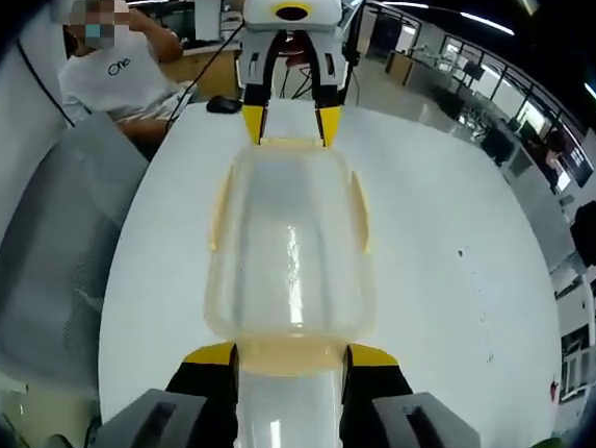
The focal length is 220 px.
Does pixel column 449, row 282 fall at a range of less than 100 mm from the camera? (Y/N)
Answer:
N
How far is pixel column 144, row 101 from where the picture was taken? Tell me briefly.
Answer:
In camera coordinates, pixel column 144, row 101 has a depth of 561 mm.
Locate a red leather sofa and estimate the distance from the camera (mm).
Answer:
I don't see a red leather sofa.
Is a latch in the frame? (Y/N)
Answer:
Y
